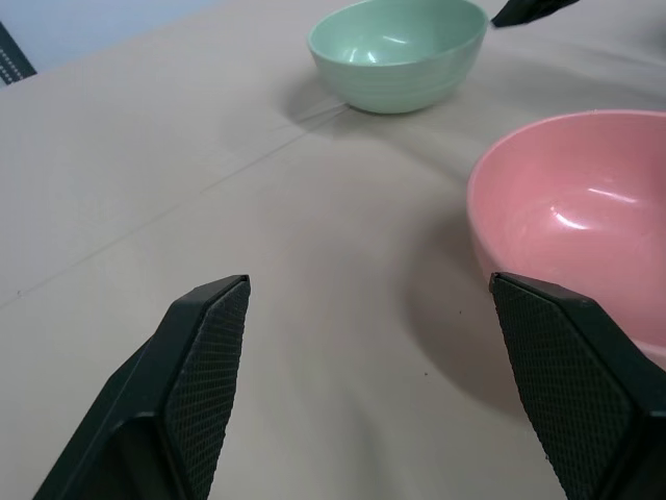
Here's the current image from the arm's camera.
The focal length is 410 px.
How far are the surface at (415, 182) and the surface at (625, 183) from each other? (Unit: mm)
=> 121 millimeters
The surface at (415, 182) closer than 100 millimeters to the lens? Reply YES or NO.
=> NO
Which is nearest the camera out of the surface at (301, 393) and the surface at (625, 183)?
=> the surface at (301, 393)
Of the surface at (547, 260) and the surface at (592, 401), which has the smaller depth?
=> the surface at (592, 401)
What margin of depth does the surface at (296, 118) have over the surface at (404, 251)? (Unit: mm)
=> 133 millimeters
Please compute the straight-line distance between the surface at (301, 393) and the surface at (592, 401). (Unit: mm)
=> 148 millimeters
